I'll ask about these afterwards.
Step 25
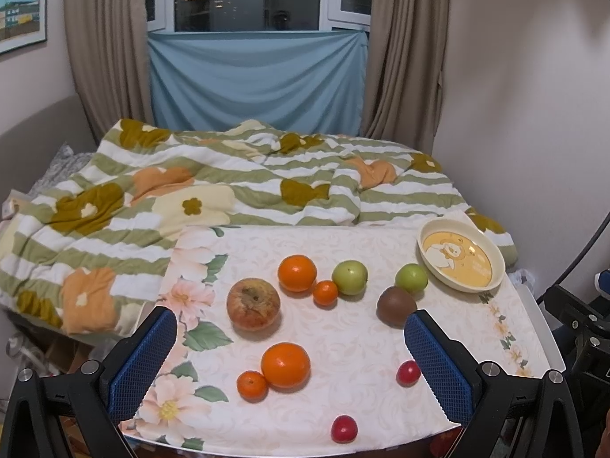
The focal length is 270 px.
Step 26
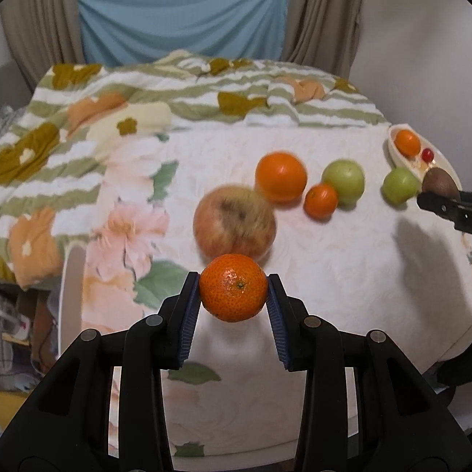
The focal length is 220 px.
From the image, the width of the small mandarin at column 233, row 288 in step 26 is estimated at 33 millimetres.
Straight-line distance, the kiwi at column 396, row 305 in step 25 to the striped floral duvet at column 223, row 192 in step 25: 692 millimetres.
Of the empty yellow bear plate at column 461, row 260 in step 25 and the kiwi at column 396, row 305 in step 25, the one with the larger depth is the empty yellow bear plate.
